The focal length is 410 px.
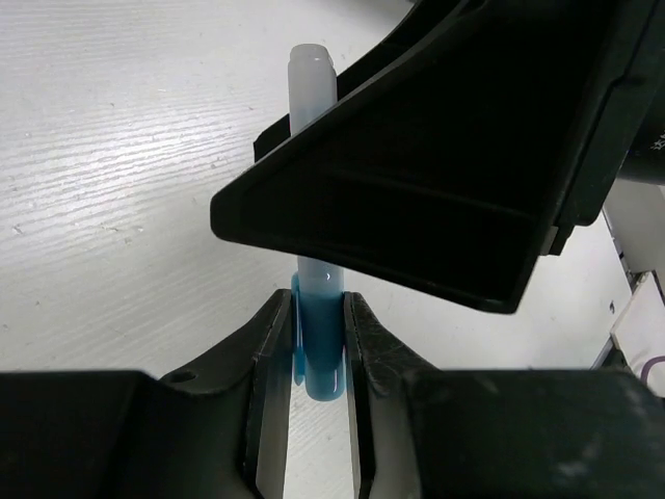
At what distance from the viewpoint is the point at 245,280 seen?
0.239 meters

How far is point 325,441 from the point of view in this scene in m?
0.252

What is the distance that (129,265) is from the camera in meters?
0.204

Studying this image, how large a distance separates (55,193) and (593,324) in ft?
1.802

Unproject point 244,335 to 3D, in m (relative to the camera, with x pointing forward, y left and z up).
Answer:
(0.099, 0.022, -0.019)

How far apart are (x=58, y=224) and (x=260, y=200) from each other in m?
0.139

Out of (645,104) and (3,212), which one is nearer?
(645,104)

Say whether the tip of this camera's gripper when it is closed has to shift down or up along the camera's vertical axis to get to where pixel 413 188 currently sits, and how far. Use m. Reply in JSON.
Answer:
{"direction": "up", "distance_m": 0.032}

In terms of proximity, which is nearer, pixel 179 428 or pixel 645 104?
pixel 179 428

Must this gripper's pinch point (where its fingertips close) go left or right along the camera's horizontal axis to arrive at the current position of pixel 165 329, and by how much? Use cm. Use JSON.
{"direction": "left", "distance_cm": 8.2}

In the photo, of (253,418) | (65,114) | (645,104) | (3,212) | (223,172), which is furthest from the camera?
(223,172)

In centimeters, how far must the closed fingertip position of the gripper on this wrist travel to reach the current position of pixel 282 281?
10.7

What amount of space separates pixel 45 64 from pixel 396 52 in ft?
0.567

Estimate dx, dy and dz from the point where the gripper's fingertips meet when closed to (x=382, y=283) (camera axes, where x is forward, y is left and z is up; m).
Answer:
(0.153, -0.041, -0.004)

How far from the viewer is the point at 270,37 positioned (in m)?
0.279

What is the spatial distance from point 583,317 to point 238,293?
0.428 meters

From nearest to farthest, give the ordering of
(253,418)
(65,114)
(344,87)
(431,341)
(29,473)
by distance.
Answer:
(29,473) < (253,418) < (344,87) < (65,114) < (431,341)

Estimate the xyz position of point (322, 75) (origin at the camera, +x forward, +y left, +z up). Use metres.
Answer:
(0.136, 0.004, 0.060)

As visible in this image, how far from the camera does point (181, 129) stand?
0.759ft

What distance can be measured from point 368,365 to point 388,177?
0.147ft

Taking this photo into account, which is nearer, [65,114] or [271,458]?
[271,458]

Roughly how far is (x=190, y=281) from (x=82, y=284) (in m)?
0.051

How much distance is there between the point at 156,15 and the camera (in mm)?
234

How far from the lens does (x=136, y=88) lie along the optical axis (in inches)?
8.67

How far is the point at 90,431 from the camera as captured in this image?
0.031m

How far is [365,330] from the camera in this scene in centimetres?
10.2

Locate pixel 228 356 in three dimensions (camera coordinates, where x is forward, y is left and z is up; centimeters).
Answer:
(8.6, 2.3, -2.1)
